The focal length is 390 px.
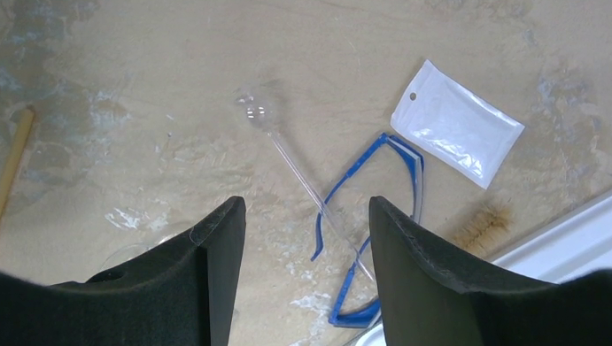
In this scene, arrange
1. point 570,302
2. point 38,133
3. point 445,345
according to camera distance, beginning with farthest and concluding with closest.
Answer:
point 38,133, point 445,345, point 570,302

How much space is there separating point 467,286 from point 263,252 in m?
0.244

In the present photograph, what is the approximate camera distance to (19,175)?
0.282 m

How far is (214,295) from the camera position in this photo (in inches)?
3.98

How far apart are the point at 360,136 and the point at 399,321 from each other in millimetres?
210

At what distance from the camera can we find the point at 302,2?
290 mm

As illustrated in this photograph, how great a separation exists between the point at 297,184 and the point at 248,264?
0.072 metres

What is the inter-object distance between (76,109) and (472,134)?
0.988ft

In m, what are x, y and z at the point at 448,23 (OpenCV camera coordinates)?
(0.112, -0.118, 0.298)

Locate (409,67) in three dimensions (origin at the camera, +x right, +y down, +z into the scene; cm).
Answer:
(8.1, -8.2, 29.8)

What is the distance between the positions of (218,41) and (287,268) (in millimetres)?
181

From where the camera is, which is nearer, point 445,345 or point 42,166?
point 445,345

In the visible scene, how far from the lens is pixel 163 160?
289 millimetres

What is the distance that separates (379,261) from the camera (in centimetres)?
12.6

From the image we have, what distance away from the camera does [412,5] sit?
296 mm

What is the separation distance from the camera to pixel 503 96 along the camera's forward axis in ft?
0.997

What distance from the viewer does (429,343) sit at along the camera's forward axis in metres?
0.075

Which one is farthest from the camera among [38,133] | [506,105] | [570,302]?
[506,105]

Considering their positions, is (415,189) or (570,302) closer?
(570,302)

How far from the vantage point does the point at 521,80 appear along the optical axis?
304 millimetres

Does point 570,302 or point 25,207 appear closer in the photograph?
point 570,302

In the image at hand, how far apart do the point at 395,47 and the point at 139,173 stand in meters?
0.217

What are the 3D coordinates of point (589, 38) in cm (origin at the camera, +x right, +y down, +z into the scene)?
(23.2, -11.0, 30.7)
